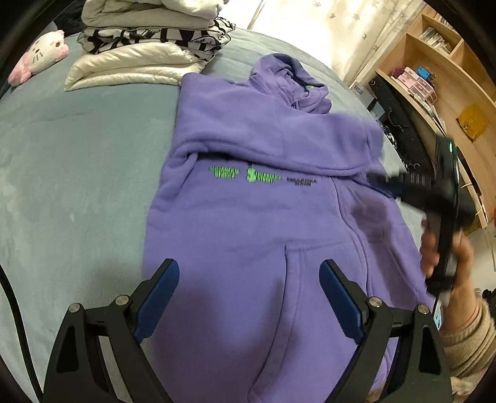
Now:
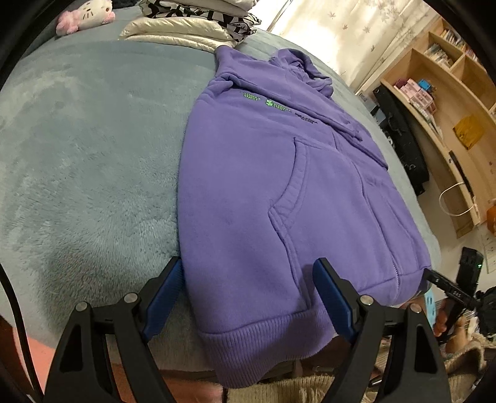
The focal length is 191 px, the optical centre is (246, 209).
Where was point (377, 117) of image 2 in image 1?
[375, 111]
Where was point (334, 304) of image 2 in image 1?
on the gripper
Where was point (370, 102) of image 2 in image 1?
[366, 95]
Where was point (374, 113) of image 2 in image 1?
[371, 108]
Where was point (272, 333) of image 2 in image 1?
out of view
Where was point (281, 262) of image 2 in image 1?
out of view
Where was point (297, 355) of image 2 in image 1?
out of view
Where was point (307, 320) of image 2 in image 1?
out of view
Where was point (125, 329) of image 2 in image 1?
on the gripper
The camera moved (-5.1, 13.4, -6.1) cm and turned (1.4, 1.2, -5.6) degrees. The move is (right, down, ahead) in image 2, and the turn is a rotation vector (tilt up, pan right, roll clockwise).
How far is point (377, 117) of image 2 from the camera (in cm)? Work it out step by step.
Match in image 1: (375, 111)
Lens distortion: too large to triangulate
Estimated depth ≈ 105.8 cm
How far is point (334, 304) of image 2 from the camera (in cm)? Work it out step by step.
Match in image 1: it moves with the camera, so can't triangulate
Estimated depth ≈ 8.0 cm
